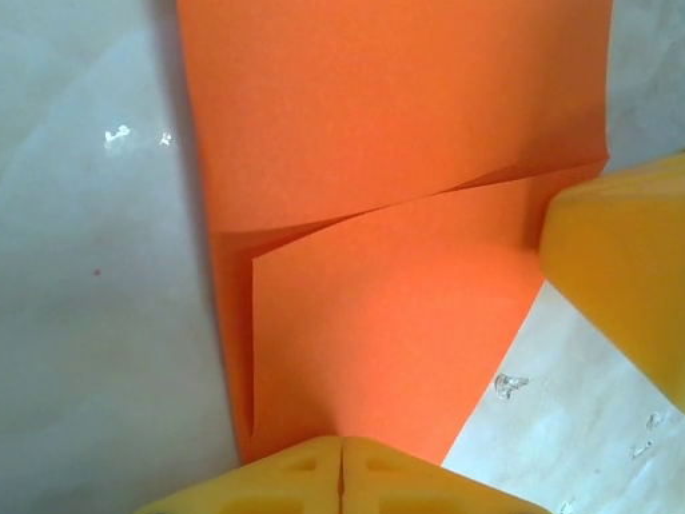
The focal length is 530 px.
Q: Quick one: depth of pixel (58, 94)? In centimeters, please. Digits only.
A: 6
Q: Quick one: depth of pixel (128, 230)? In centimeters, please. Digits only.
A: 7
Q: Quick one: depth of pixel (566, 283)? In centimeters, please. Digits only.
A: 10
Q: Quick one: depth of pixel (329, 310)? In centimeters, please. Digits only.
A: 9
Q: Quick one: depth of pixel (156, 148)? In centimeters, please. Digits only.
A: 7
